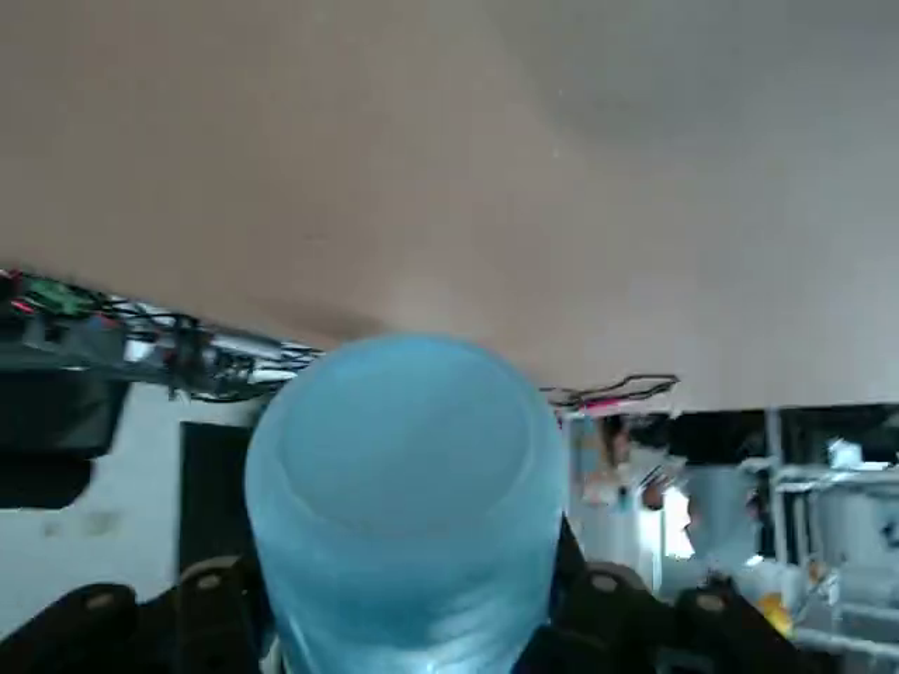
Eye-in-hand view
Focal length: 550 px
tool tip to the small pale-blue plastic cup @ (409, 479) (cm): 7.0
